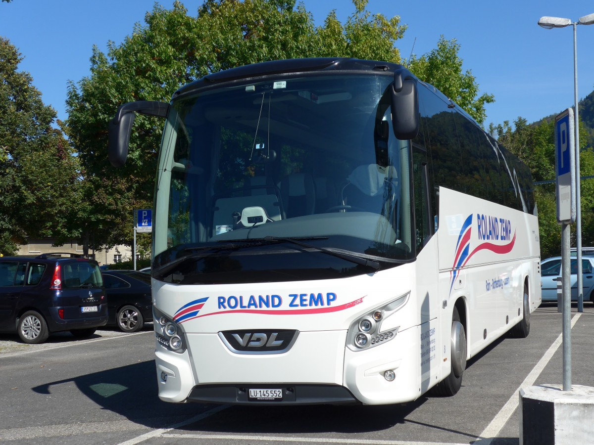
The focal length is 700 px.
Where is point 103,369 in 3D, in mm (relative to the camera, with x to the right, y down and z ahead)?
(-2930, 2225, 10680)

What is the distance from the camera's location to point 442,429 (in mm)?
6145

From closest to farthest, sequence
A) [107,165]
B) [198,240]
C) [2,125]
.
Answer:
1. [198,240]
2. [107,165]
3. [2,125]

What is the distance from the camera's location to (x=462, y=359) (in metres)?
7.80

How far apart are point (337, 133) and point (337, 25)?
24.1 metres

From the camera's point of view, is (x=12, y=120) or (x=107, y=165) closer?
(x=107, y=165)

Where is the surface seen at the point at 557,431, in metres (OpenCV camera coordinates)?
(1.79, 1.44, 4.85)

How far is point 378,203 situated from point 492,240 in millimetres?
4678

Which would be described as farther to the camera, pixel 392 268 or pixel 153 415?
pixel 153 415

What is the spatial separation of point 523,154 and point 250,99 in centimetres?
7081

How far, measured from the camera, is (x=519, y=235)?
12625 mm

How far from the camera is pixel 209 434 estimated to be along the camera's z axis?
620 centimetres

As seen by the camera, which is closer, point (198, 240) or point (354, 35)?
point (198, 240)

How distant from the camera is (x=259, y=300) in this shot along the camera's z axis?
5867 mm

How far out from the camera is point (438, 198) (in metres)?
7.32

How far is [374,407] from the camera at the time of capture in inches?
285

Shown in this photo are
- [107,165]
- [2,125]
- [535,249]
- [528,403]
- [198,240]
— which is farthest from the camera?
[2,125]

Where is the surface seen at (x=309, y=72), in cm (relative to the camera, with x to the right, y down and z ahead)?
(12, -137, 645)

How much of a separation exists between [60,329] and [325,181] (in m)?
10.2

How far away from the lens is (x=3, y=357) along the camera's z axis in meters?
12.7

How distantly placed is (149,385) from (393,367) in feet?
14.2

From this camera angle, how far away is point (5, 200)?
38.6 metres

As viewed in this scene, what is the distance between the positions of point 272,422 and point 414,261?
2.12 meters
